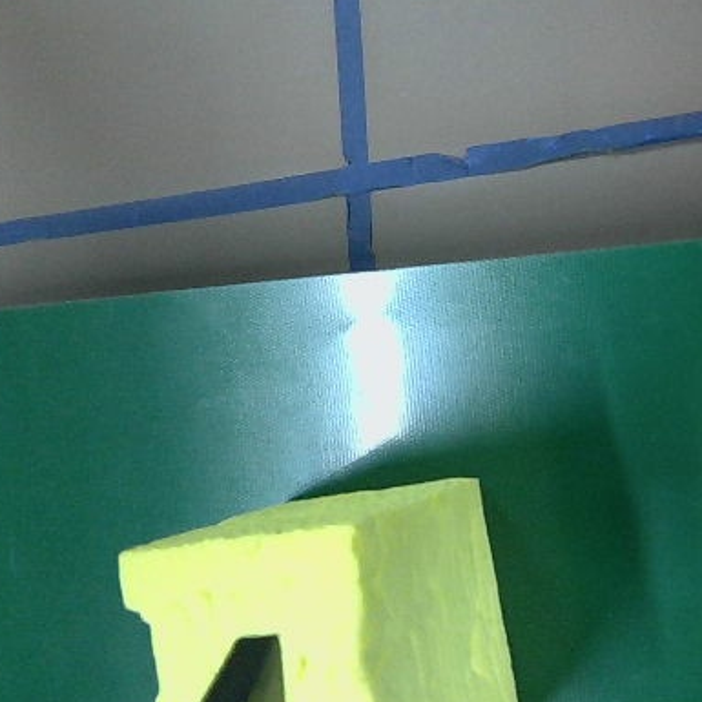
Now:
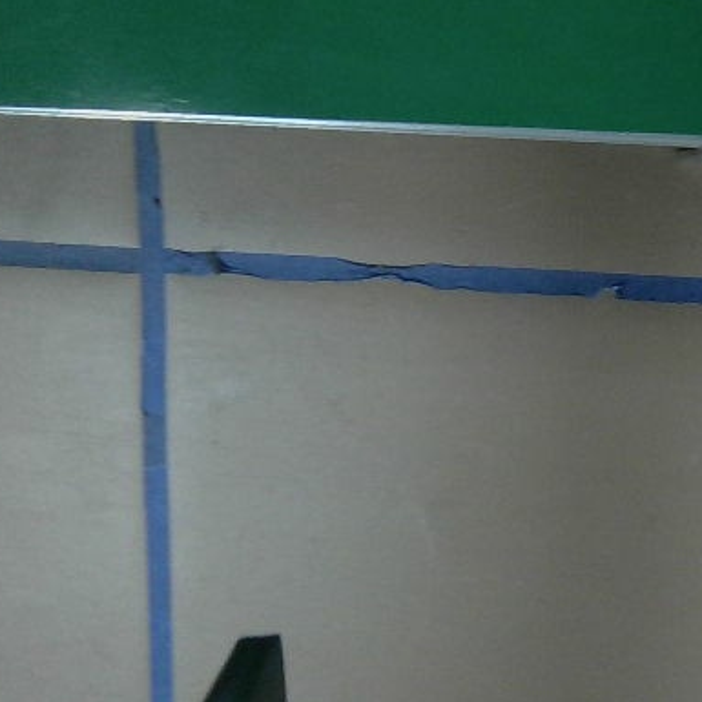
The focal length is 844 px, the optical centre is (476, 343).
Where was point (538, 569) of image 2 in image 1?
out of view
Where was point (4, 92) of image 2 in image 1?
out of view
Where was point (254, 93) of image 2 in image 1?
out of view
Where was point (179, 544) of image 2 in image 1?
out of view
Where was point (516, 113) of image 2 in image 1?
out of view
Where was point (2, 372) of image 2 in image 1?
out of view
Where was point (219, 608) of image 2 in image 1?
out of view
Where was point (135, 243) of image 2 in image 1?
out of view
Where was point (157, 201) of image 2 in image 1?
out of view
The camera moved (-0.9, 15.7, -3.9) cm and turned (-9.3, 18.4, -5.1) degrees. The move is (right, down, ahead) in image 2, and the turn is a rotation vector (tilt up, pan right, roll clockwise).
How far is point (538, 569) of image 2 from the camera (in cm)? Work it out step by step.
Match in image 1: out of view, so can't triangulate
Depth by eye ≈ 34.6 cm
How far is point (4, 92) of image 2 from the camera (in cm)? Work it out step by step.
Match in image 1: out of view, so can't triangulate
Depth by eye ≈ 25.6 cm
